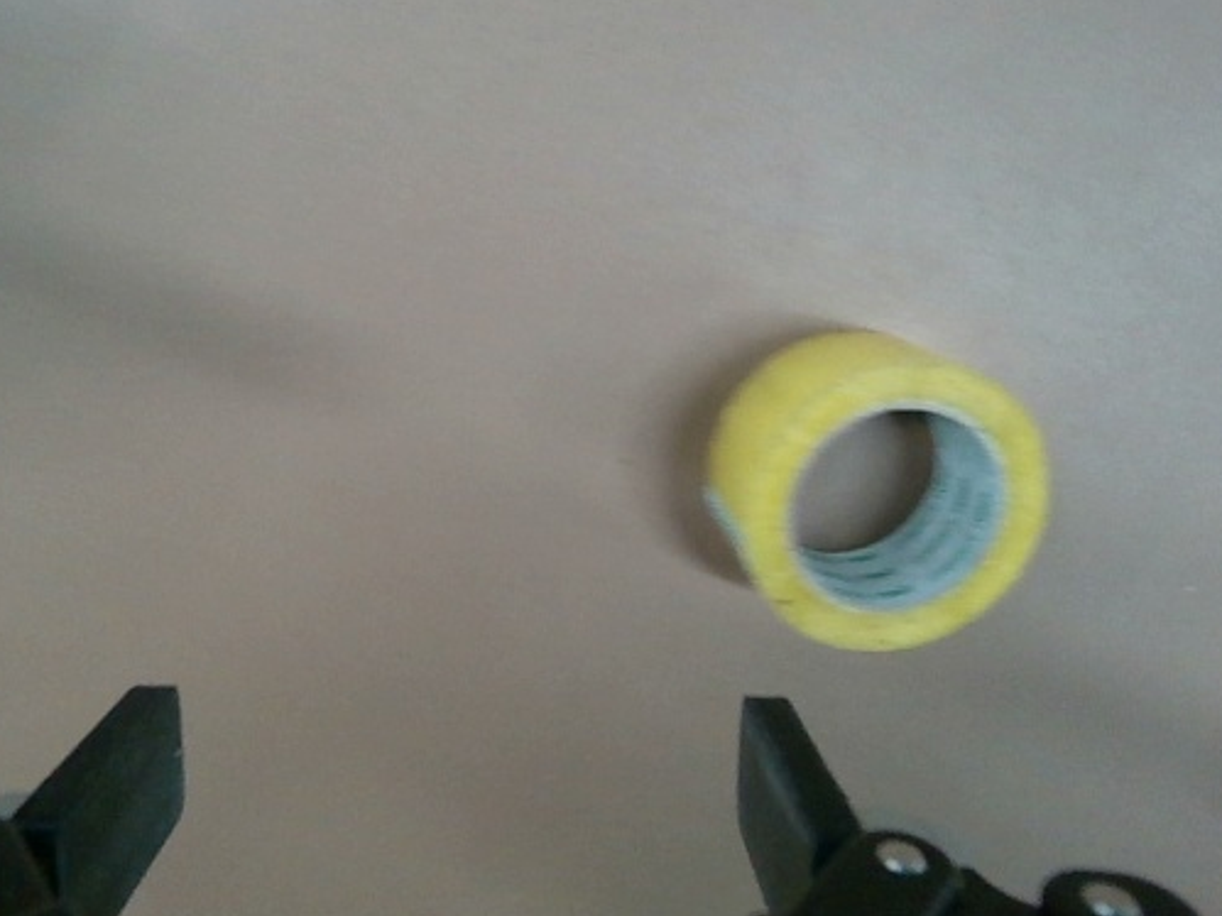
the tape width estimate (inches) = 4.7
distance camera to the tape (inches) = 13.7
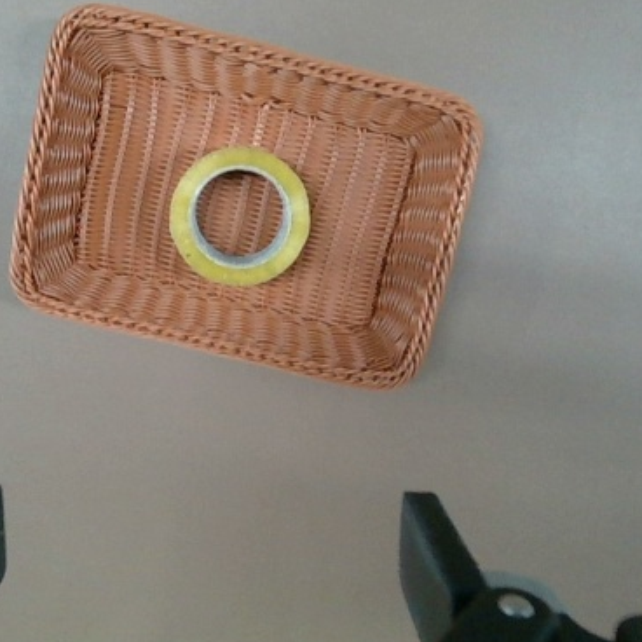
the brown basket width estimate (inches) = 9.6
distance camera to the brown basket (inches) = 22.7
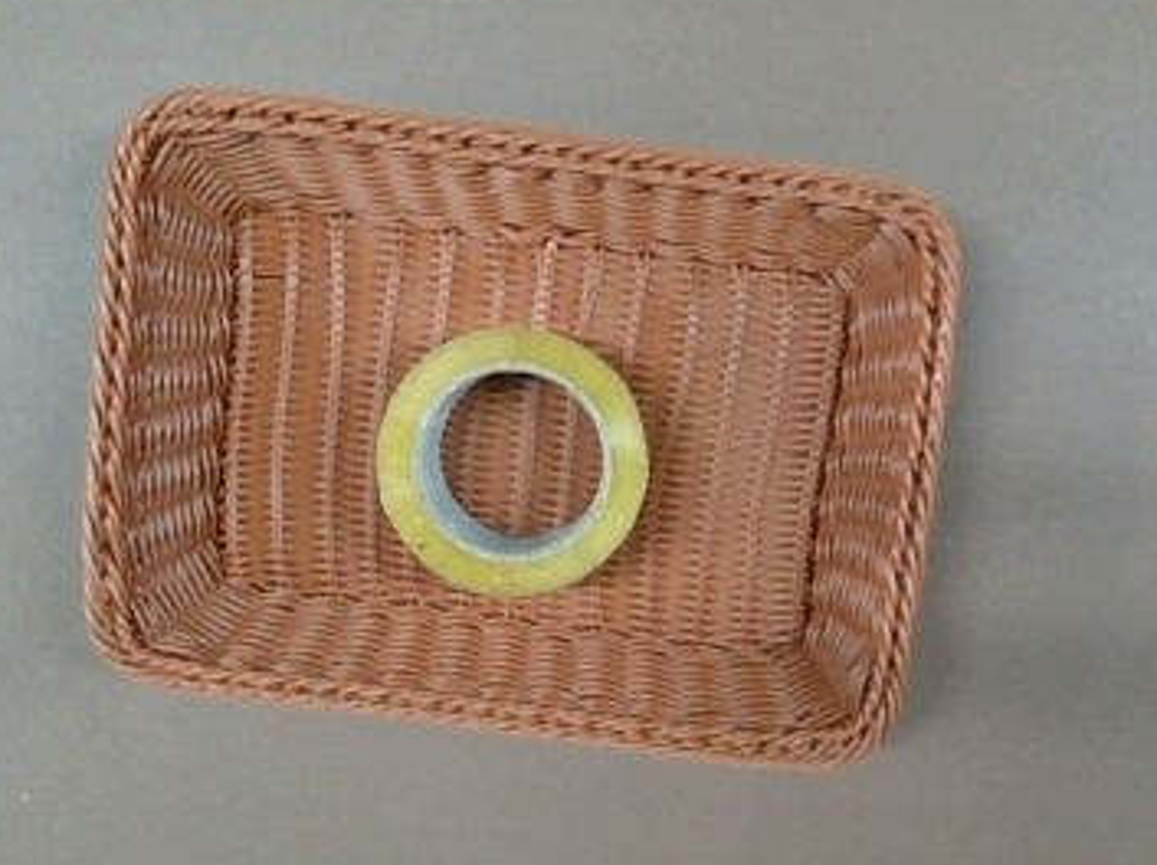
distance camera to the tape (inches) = 21.0
